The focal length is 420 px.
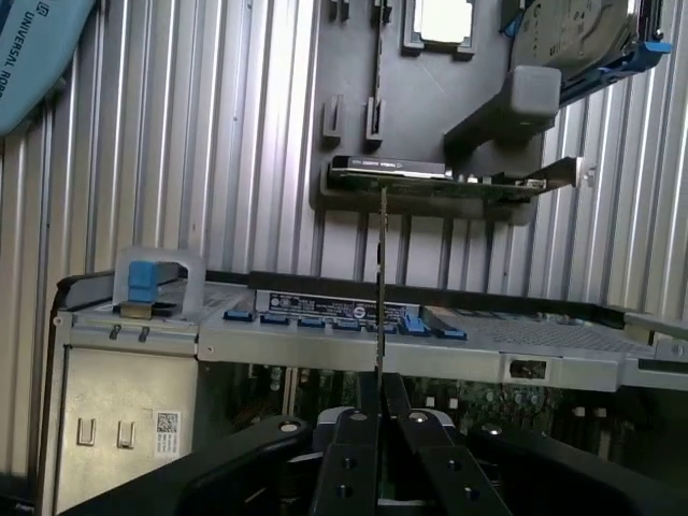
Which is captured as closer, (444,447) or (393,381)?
(444,447)

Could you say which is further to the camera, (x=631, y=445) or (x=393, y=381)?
(x=631, y=445)

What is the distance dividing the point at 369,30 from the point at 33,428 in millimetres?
461

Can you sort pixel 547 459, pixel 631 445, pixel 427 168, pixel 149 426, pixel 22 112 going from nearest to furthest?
pixel 547 459, pixel 149 426, pixel 427 168, pixel 22 112, pixel 631 445

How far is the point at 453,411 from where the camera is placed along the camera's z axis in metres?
0.375

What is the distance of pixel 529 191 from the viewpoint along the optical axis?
0.314 meters

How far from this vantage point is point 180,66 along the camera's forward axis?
368mm

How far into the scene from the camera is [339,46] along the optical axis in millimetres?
369

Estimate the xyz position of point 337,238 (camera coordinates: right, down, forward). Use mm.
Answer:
(-6, -23, 385)

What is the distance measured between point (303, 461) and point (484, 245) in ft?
1.097

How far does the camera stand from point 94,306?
0.753 ft

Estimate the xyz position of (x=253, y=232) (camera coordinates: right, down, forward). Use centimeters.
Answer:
(-8.0, -2.7, 37.9)

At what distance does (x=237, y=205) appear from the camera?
0.377 meters

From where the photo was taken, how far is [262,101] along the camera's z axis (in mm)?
374

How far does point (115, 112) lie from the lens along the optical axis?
14.41 inches

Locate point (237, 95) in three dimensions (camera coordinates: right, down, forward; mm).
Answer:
(-94, -148, 372)

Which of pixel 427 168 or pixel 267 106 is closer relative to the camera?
pixel 427 168

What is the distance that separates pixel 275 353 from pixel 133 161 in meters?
0.253

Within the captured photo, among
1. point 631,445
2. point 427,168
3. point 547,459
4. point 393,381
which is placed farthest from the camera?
point 631,445

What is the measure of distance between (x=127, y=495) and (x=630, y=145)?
47.7 cm

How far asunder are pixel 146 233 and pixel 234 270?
0.083 metres

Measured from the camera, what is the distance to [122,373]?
0.214 m

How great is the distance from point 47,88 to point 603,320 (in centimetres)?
49.9
